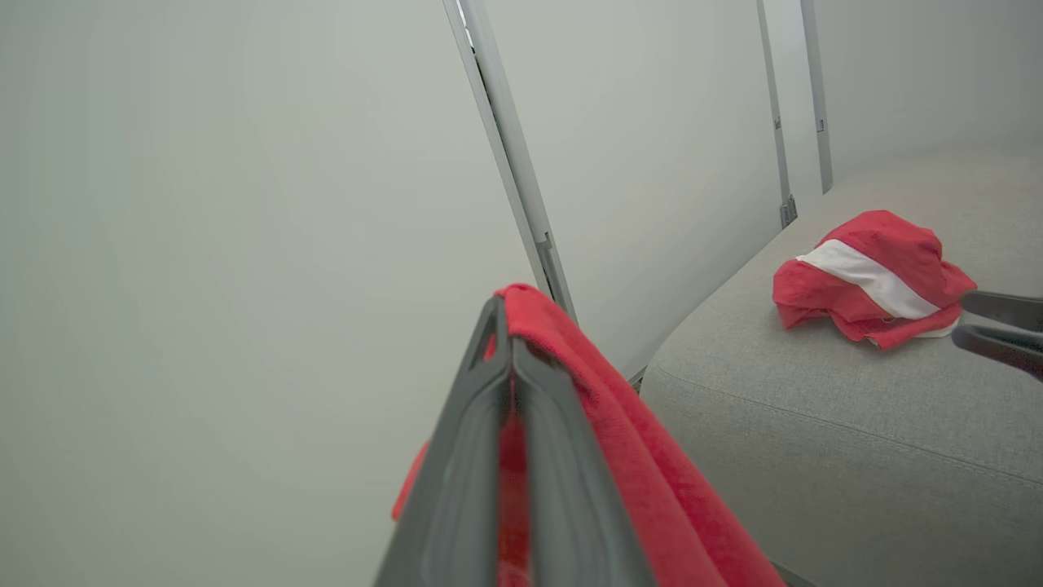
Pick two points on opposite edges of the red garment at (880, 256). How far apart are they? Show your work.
Physical span ~ 13.5 cm
Opposite edges: (862, 338), (890, 212)
Apparent span = sqrt((890 - 862)**2 + (338 - 212)**2) = 129 px
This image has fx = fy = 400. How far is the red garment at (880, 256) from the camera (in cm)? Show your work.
Depth = focal length * physical span / apparent span = 400 * 13.5 / 129 = 41.9 cm
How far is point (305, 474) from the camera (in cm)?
53.3
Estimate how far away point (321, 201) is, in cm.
52.9
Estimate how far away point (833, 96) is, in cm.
118.6
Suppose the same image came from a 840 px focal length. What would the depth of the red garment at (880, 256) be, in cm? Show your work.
Depth = focal length * physical span / apparent span = 840 * 13.5 / 129 = 87.9 cm
